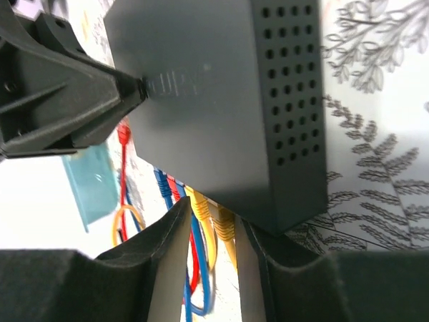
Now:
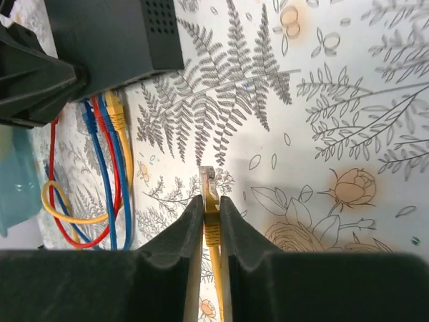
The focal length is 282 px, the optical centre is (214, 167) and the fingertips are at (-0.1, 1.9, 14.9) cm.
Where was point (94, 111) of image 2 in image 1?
[168, 180]
